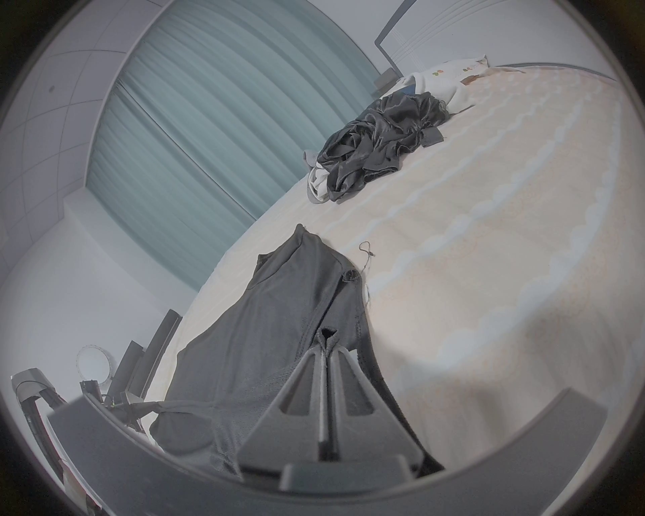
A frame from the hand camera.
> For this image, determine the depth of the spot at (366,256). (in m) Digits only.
0.173
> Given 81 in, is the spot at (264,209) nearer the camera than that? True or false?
true
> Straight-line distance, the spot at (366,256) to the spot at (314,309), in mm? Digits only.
74
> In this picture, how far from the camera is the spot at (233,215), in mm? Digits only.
1644
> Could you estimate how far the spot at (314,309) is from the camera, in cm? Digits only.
16.5
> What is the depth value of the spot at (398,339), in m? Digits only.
0.100
